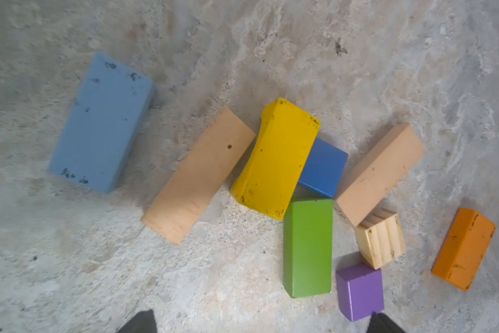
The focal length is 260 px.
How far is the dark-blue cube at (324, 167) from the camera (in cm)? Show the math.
Actual span ≈ 3.0 cm
Opposite edges: (315, 191), (333, 146)
Apparent span = √((333 − 315)² + (191 − 146)²) = 48 px
Distance from the camera = focal length × actual span ÷ apparent span = 260 × 3.0 ÷ 48 = 16.2 cm
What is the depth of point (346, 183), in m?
0.175
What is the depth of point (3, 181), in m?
0.132
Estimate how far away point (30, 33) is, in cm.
13.0
